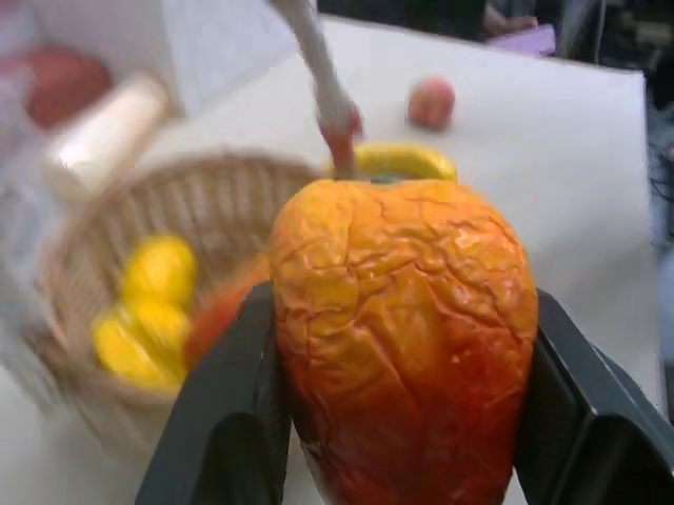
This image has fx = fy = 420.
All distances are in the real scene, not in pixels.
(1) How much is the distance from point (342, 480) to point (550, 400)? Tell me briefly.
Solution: Roughly 3.5 centimetres in a straight line.
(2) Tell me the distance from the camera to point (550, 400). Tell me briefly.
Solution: About 6.2 centimetres from the camera.
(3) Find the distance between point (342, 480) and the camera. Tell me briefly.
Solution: Approximately 6.8 centimetres.
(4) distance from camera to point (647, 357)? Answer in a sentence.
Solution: The camera is 32.0 centimetres from point (647, 357).
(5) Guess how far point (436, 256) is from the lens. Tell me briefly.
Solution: Looks like 6.4 centimetres.
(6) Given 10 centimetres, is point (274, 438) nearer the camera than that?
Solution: yes
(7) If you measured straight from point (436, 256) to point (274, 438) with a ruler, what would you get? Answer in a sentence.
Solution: The distance is about 3.7 centimetres.
